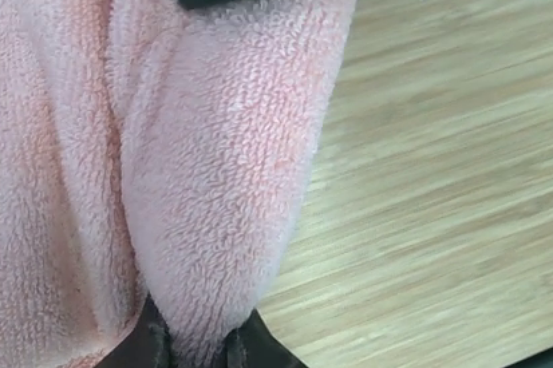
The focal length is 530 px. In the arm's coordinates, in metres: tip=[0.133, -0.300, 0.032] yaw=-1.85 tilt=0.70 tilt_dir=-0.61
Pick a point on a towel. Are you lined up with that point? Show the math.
Towel: at (35, 146)
Going straight down, the gripper lands at: (188, 284)
Error right in the picture ≈ -0.042 m
Error up in the picture ≈ 0.046 m
Picture right, in the arm's axes = (cos(yaw), sin(yaw)) = (cos(-1.85), sin(-1.85)) = (-0.276, -0.961)
Picture up, in the arm's axes = (-sin(yaw), cos(yaw)) = (0.961, -0.276)
Move = error right · picture right + error up · picture up = -0.042 · (-0.276, -0.961) + 0.046 · (0.961, -0.276) = (0.056, 0.028) m
Target = tip + move = (0.133, -0.300) + (0.056, 0.028) = (0.189, -0.272) m
Distance to move = √(0.056² + 0.028²) = 0.063 m
Lined up (within 0.02 m)? 0.063 ≥ 0.02, so no
